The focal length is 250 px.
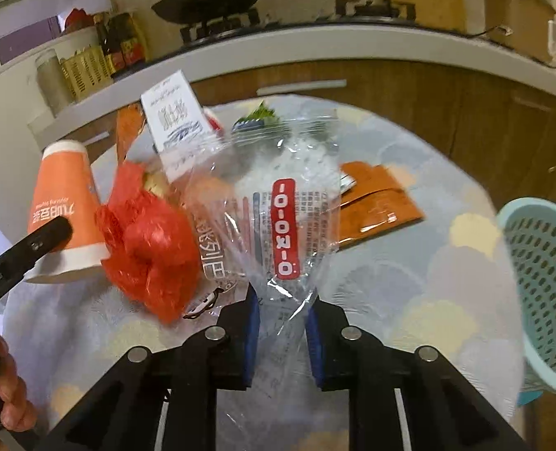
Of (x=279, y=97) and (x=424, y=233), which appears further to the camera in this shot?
(x=279, y=97)

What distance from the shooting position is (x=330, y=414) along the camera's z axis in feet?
0.336

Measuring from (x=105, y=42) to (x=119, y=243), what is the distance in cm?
88.0

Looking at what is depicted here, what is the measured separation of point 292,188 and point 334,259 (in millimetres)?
74

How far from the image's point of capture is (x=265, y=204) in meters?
0.110

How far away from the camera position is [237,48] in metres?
0.314

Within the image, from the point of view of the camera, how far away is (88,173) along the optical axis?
0.187 m

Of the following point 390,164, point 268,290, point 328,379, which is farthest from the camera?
point 390,164

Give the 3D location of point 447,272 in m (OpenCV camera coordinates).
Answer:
(0.113, 0.032, 0.141)

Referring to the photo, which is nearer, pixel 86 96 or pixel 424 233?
pixel 424 233

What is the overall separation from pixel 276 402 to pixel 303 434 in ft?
0.077

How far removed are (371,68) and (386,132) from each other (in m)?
0.166

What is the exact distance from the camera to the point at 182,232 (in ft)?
0.454

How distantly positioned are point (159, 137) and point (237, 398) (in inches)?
8.55

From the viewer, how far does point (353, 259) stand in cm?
16.2

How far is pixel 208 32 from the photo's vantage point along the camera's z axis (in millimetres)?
493

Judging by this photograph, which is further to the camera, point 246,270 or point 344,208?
point 344,208

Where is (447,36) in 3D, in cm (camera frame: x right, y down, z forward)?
(28.1, -31.8, 26.1)

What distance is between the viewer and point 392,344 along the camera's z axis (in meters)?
0.121

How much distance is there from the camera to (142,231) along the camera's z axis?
0.429ft

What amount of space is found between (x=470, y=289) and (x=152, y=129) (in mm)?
294

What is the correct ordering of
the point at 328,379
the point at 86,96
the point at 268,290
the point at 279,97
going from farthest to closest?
1. the point at 86,96
2. the point at 279,97
3. the point at 268,290
4. the point at 328,379

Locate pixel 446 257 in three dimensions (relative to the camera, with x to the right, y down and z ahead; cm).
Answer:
(11.7, 2.3, 14.8)
